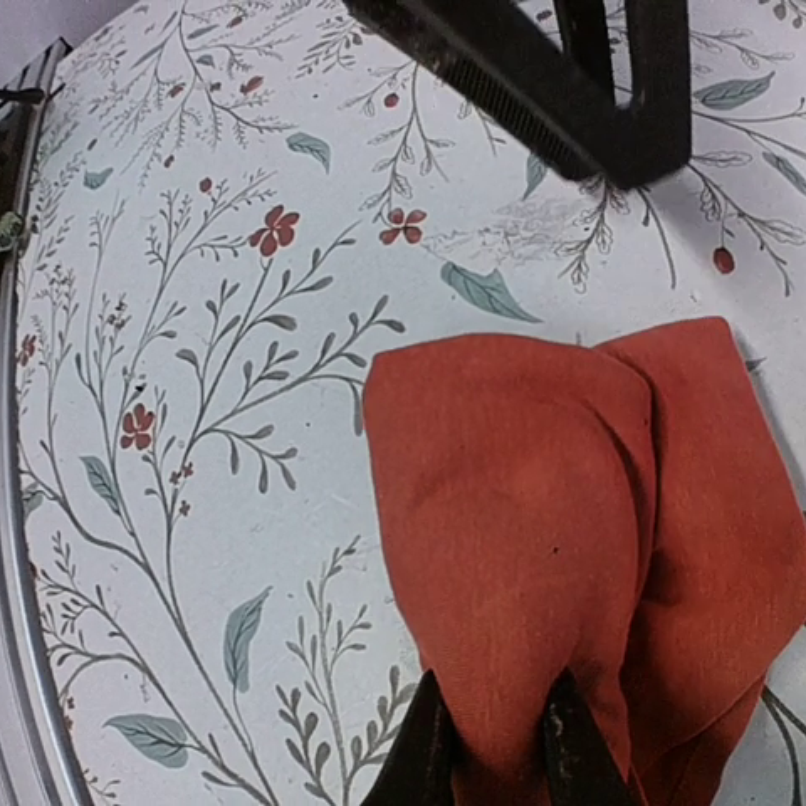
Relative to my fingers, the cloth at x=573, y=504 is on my right.
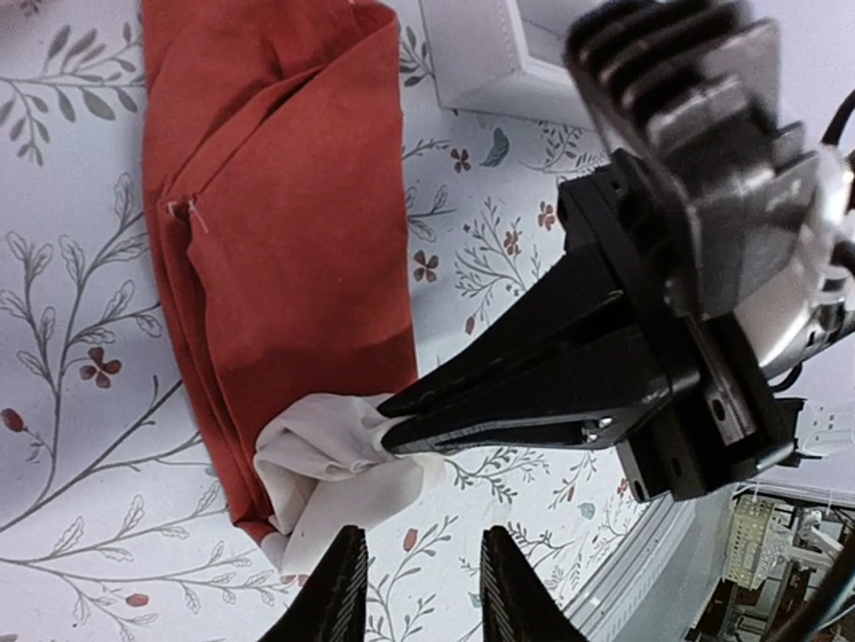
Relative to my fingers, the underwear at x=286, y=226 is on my left.
